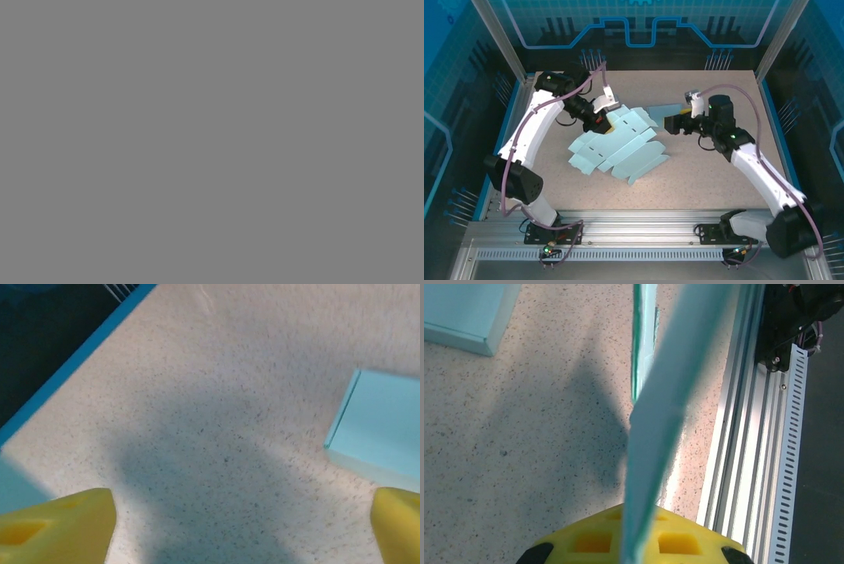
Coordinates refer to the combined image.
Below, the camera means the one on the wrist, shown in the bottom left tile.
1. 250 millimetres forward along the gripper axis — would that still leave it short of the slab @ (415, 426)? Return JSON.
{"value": false}
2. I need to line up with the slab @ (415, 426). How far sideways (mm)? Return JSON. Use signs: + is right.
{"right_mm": 163}
